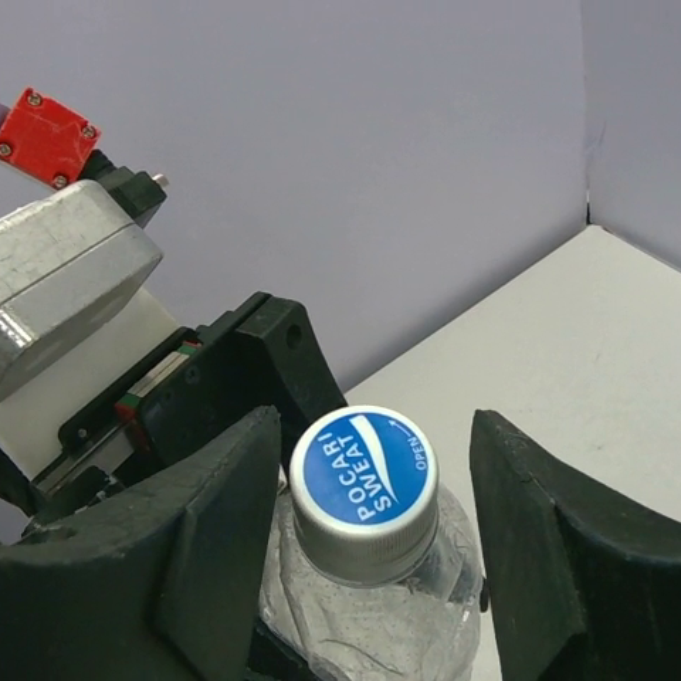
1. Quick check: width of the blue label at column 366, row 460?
2.4 centimetres
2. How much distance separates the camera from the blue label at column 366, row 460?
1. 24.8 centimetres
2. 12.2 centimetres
2
